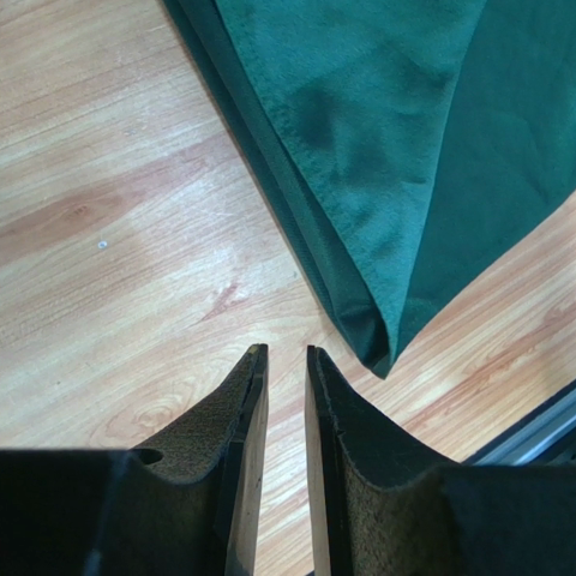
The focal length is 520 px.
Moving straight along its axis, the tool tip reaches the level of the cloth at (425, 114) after 15.2 centimeters.
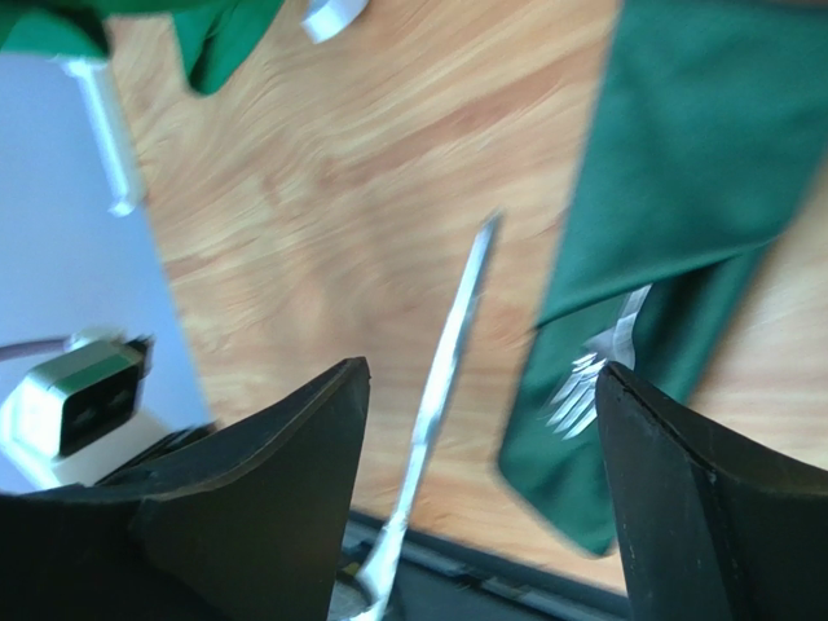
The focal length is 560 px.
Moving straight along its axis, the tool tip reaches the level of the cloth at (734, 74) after 8.7 centimeters.
